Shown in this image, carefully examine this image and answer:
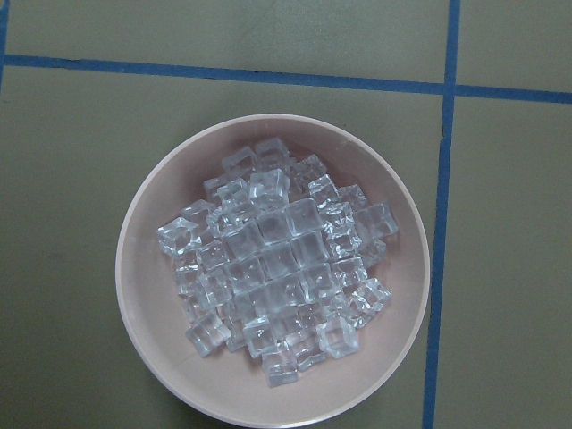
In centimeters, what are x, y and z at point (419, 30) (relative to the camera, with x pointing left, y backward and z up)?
(-11.8, -36.7, 16.2)

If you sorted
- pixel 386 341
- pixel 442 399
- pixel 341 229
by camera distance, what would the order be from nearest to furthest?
1. pixel 386 341
2. pixel 341 229
3. pixel 442 399

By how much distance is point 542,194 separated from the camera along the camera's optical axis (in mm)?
362

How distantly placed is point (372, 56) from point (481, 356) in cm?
27.9

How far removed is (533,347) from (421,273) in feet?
0.56

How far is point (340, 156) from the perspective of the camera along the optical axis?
300mm

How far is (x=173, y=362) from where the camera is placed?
0.937 ft

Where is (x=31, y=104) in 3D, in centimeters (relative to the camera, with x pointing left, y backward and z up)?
(22.8, -36.7, 9.7)

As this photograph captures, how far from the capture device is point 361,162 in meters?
0.29

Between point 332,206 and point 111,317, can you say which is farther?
point 111,317

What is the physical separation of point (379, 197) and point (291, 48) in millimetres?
163

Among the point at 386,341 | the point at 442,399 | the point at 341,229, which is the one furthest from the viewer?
the point at 442,399

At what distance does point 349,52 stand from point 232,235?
0.642ft

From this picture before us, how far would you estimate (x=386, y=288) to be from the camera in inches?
12.33

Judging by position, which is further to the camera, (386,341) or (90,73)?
(90,73)

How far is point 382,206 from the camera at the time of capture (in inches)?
11.62

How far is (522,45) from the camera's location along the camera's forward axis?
36.6cm

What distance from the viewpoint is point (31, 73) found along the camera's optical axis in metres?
0.37

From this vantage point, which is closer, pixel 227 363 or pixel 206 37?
pixel 227 363

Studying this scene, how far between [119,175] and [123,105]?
63 millimetres

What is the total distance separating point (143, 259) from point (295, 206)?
4.52 inches

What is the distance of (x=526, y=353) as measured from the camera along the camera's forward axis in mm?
358

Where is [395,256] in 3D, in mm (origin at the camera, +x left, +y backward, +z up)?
(-80, -305, -32)
